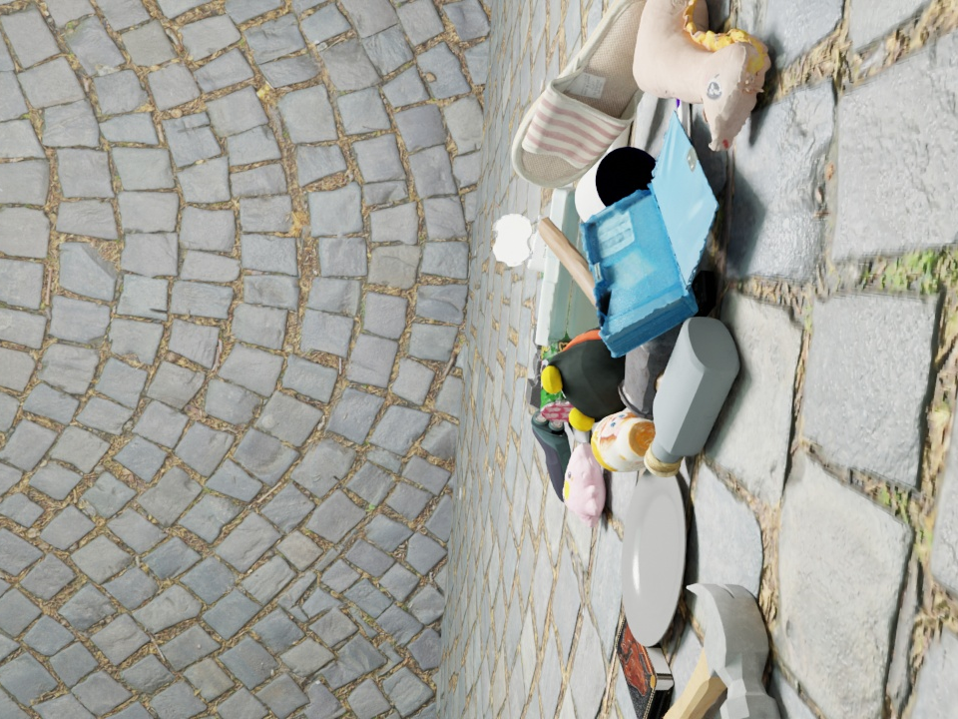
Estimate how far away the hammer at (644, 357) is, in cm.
96.6
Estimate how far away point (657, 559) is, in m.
0.900
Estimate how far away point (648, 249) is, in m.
0.828
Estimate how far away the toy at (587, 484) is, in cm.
114.9
